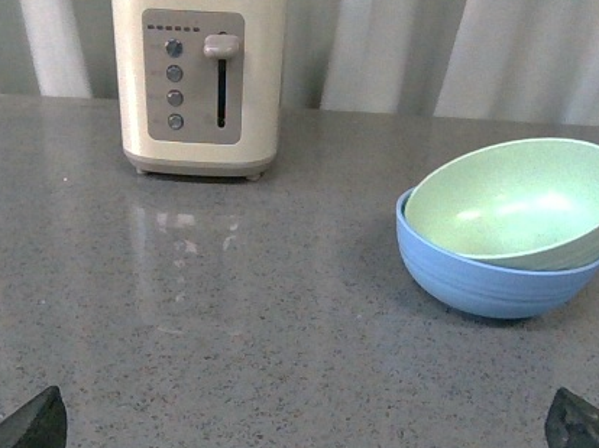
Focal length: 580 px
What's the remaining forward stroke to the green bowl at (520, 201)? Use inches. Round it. 13 in.
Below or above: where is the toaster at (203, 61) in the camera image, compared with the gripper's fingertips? Above.
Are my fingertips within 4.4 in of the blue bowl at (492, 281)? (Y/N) N.
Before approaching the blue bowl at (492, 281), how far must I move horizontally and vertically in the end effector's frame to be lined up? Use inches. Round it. 5 in to the right, 4 in down.
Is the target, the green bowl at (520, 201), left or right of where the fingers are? Right.
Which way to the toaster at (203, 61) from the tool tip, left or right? Left.
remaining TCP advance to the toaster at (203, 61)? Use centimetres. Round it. 44 cm.
